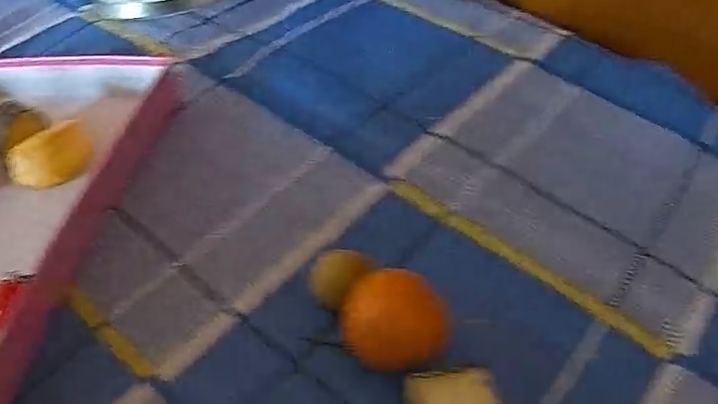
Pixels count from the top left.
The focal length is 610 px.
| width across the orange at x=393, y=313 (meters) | 0.042 |
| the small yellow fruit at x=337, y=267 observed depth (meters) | 0.260 |
